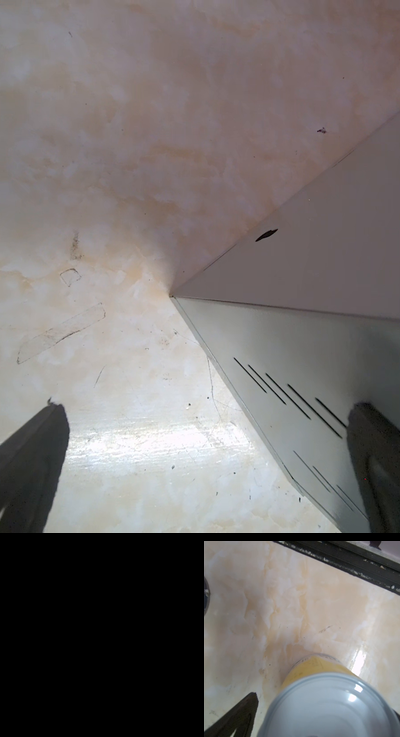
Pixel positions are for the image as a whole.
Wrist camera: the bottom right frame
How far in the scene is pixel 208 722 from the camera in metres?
0.13

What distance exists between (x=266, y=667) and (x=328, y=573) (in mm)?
115

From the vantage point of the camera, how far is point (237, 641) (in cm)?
12.2

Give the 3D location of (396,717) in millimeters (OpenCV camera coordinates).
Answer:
(54, 42, 60)

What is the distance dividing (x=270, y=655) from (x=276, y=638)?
18 mm

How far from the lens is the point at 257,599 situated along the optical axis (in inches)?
4.71

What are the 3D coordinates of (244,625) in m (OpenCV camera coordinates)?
(-0.060, -0.014, 0.121)

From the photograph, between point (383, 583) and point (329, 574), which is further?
point (383, 583)

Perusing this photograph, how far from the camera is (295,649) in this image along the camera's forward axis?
0.388 ft

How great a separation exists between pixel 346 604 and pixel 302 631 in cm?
5.5

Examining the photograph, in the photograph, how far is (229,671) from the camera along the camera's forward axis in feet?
0.40

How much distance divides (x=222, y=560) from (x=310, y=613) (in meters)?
0.11

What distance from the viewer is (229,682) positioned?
12.3 centimetres

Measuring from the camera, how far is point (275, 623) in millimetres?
119

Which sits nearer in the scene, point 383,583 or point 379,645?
point 379,645

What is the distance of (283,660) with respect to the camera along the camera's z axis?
119 mm

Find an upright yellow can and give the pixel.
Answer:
(320,666)
